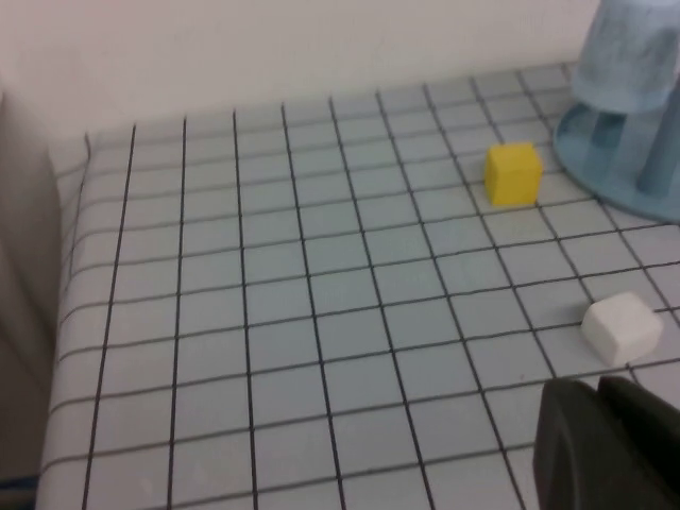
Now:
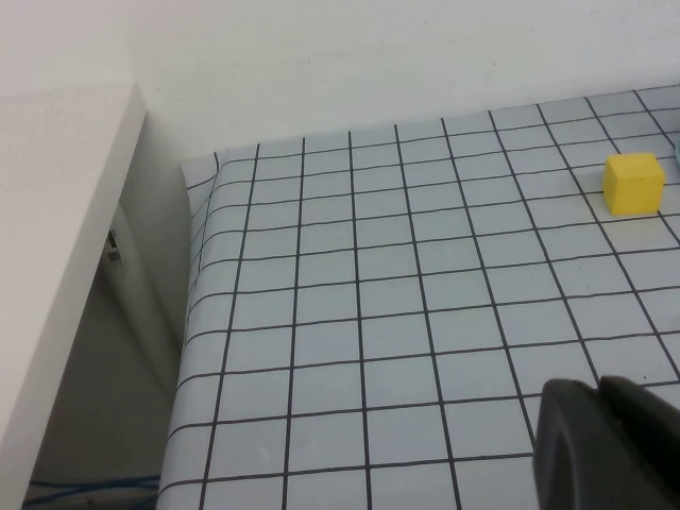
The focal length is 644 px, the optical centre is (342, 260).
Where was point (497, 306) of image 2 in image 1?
[384, 307]
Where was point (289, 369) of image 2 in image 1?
[172, 388]
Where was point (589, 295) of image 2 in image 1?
[471, 292]
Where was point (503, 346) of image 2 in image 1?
[389, 351]
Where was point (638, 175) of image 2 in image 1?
[516, 169]
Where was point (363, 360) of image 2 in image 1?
[251, 373]
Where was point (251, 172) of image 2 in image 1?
[126, 161]
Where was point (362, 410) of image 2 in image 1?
[250, 429]
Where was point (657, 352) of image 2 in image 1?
[533, 349]
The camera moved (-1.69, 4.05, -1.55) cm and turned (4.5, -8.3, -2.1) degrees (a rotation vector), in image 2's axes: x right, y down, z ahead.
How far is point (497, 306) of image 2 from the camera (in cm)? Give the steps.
Match in image 1: (384, 307)
Lens distortion: small
With the camera's turn undone = (384, 307) rotated by (-4.5, 8.3, 2.1) degrees = (477, 363)
Parallax in y = 363 − 306 = 57 px
Pixels from centre = 363 − 260 = 103 px
Depth = (focal length × move down − pixels from centre × move ahead) / parallax = (644 × 4.05 − 103 × (-1.55)) / 57 = (2608.2 − (-159.65)) / 57 = 2767.85 / 57 = 48.6 cm
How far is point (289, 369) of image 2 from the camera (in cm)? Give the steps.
Match in image 1: (172, 388)
Lens distortion: small
With the camera's turn undone = (172, 388) rotated by (-4.5, 8.3, 2.1) degrees = (261, 433)
Parallax in y = 433 − 369 = 64 px
Pixels from centre = 433 − 260 = 173 px
Depth = (focal length × move down − pixels from centre × move ahead) / parallax = (644 × 4.05 − 173 × (-1.55)) / 64 = (2608.2 − (-268.15)) / 64 = 2876.35 / 64 = 44.9 cm
